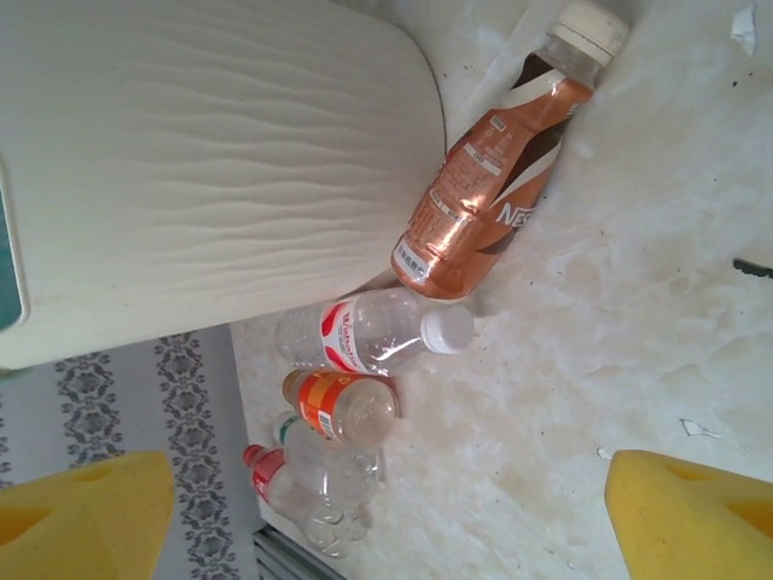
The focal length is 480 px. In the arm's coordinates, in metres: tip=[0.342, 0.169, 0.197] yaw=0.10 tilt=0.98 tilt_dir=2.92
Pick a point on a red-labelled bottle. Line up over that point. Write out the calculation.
Red-labelled bottle: at (367, 332)
Going straight down, the gripper lands at: (748, 331)
Error right in the image: about -0.203 m
Error up in the image: about -0.035 m
Image right, in the arm's axes = (cos(yaw), sin(yaw)) = (cos(0.10), sin(0.10)) = (0.995, 0.100)
Image up, in the arm's axes = (-sin(yaw), cos(yaw)) = (-0.100, 0.995)
Move = error right * image right + error up * image up = -0.203 * (0.995, 0.100) + (-0.035) * (-0.100, 0.995) = (-0.198, -0.055) m
Target = tip + move = (0.342, 0.169) + (-0.198, -0.055) = (0.144, 0.114) m
Distance to move = sqrt((-0.198)^2 + (-0.055)^2) = 0.205 m
Already lined up (within 0.02 m)? 0.205 >= 0.02, so no
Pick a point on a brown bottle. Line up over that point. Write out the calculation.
Brown bottle: at (483, 192)
Going straight down, the gripper lands at: (748, 331)
Error right in the image: about -0.104 m
Error up in the image: about 0.059 m
Image right, in the arm's axes = (cos(yaw), sin(yaw)) = (cos(0.10), sin(0.10)) = (0.995, 0.100)
Image up, in the arm's axes = (-sin(yaw), cos(yaw)) = (-0.100, 0.995)
Move = error right * image right + error up * image up = -0.104 * (0.995, 0.100) + 0.059 * (-0.100, 0.995) = (-0.109, 0.048) m
Target = tip + move = (0.342, 0.169) + (-0.109, 0.048) = (0.233, 0.217) m
Distance to move = sqrt((-0.109)^2 + 0.048^2) = 0.119 m
Already lined up (within 0.02 m)? 0.119 >= 0.02, so no
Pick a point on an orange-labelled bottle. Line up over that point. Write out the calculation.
Orange-labelled bottle: at (338, 405)
Going straight down, the gripper lands at: (748, 331)
Error right in the image: about -0.243 m
Error up in the image: about -0.103 m
Image right, in the arm's axes = (cos(yaw), sin(yaw)) = (cos(0.10), sin(0.10)) = (0.995, 0.100)
Image up, in the arm's axes = (-sin(yaw), cos(yaw)) = (-0.100, 0.995)
Move = error right * image right + error up * image up = -0.243 * (0.995, 0.100) + (-0.103) * (-0.100, 0.995) = (-0.231, -0.127) m
Target = tip + move = (0.342, 0.169) + (-0.231, -0.127) = (0.111, 0.042) m
Distance to move = sqrt((-0.231)^2 + (-0.127)^2) = 0.264 m
Already lined up (within 0.02 m)? 0.264 >= 0.02, so no
